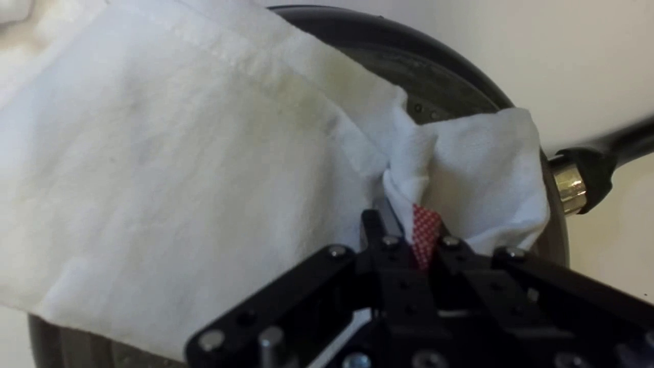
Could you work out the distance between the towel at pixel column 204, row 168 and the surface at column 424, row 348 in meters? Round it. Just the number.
0.12

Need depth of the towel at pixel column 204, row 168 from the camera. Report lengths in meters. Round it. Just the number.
0.17

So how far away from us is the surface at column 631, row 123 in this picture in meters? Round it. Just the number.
0.31

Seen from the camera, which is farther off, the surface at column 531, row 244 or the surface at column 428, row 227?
surface at column 531, row 244

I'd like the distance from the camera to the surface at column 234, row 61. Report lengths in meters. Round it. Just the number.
0.17

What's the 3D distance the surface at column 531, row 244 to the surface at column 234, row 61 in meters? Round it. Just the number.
0.16

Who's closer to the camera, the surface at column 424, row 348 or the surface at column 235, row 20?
surface at column 424, row 348

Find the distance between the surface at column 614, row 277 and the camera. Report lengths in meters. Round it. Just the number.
0.31

